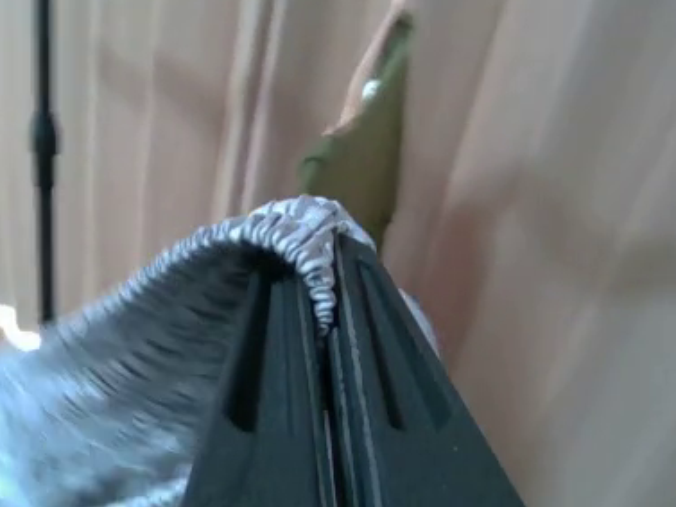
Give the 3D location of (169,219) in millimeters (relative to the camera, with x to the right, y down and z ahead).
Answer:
(-272, -55, 923)

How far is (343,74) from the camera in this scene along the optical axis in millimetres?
715

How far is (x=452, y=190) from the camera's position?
68.3cm

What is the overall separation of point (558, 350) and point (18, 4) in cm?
99.2

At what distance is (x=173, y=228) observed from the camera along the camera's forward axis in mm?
932

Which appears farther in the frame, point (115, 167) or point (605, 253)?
point (115, 167)

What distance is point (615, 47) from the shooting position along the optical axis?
1.885 feet

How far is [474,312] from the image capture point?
2.362 feet

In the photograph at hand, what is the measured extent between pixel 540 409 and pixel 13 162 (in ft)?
3.35

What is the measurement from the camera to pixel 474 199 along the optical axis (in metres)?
0.68

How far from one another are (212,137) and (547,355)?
52.1cm

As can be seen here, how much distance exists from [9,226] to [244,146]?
2.232ft

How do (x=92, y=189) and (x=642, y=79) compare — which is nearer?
(x=642, y=79)

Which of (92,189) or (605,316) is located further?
(92,189)

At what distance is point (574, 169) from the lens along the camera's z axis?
0.62 m

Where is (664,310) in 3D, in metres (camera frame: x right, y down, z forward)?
(0.323, 0.058, 0.612)

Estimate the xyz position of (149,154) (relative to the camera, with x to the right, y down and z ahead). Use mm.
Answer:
(-294, -154, 892)

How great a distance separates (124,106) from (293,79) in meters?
0.31

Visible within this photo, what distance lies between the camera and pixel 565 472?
28.36 inches

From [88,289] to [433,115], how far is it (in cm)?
76.6

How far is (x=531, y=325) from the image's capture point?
0.69m
